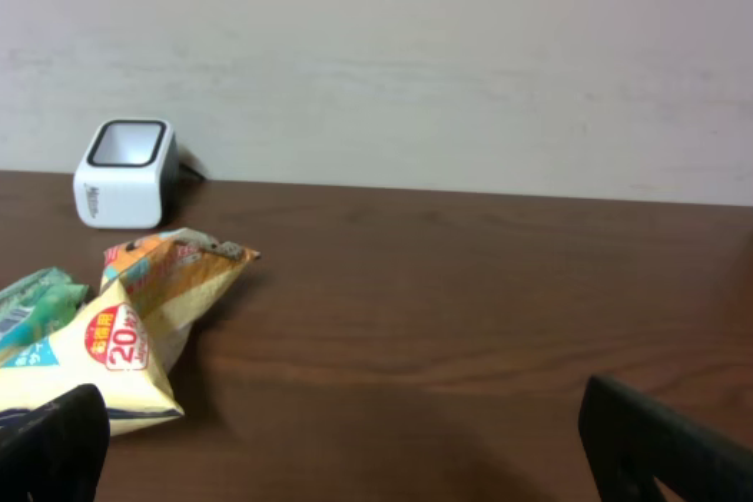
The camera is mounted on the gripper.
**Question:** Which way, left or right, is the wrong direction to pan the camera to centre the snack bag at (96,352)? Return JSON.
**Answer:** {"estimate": "right"}

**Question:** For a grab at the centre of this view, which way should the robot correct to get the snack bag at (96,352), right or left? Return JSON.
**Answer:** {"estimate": "left"}

